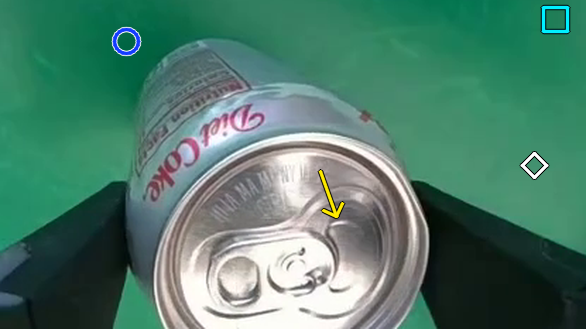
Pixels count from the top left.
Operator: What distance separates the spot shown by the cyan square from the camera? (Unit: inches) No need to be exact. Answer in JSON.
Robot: {"result_in": 9}
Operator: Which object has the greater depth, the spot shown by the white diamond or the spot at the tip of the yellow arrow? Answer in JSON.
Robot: {"result": "spot shown by the white diamond"}
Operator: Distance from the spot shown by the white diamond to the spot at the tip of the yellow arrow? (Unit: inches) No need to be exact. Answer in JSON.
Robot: {"result_in": 8}
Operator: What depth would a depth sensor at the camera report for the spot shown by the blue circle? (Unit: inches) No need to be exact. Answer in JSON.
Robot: {"result_in": 7}
